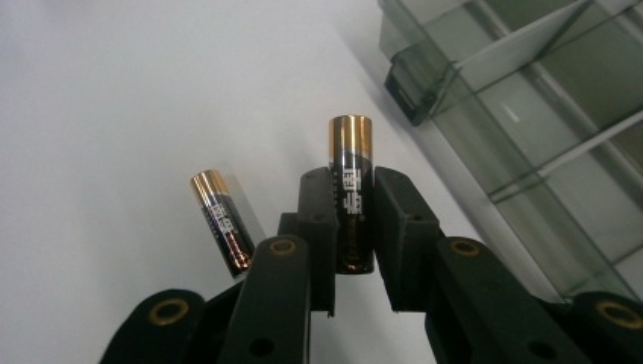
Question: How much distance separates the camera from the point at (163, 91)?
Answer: about 17.6 cm

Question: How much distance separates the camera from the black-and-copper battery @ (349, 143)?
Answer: about 9.6 cm

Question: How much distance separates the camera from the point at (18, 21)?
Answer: about 19.4 cm

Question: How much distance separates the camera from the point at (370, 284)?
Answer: about 14.4 cm

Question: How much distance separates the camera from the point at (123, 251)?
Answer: about 15.5 cm

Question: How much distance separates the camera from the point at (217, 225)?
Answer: about 14.1 cm

